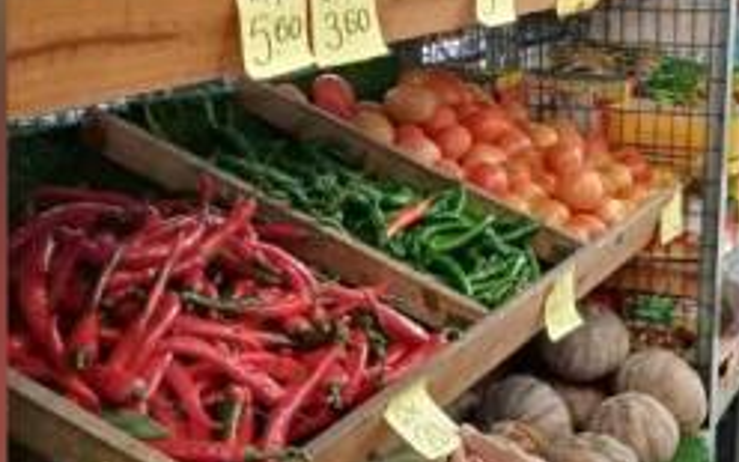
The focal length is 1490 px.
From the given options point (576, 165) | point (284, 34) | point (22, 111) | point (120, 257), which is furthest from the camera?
point (576, 165)

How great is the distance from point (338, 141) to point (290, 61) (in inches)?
54.3

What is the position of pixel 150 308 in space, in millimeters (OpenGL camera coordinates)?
(-300, -109, -2120)

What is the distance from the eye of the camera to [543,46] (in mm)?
4054

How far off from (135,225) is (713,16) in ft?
5.50

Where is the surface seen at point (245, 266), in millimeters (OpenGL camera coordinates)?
(-187, -56, -2333)

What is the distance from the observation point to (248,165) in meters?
2.68

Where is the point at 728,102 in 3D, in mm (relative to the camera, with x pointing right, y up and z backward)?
(835, 301, -3424)

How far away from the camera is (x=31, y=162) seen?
8.27 ft

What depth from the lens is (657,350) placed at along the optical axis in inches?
133

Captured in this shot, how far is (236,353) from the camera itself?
210 centimetres

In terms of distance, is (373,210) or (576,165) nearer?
(373,210)

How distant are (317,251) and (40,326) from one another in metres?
0.61

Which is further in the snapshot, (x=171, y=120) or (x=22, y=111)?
(x=171, y=120)

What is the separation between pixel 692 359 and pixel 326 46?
6.68ft

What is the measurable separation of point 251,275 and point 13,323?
1.39 feet

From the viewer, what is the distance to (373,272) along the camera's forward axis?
2439mm

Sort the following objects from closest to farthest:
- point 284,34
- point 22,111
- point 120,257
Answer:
1. point 22,111
2. point 284,34
3. point 120,257

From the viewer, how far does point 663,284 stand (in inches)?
139

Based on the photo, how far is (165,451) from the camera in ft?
5.86

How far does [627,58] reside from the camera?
386 centimetres

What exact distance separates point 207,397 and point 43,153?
733 mm
